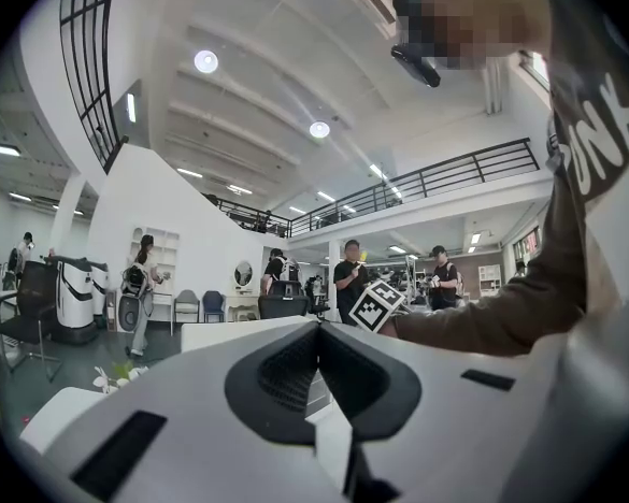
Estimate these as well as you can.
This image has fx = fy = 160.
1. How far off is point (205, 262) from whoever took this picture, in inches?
123.3 in
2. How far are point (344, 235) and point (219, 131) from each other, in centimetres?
530.7 cm
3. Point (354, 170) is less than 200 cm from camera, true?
No
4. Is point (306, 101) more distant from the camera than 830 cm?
No
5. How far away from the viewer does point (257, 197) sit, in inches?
288.6 in
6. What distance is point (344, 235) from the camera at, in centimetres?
437.1 cm
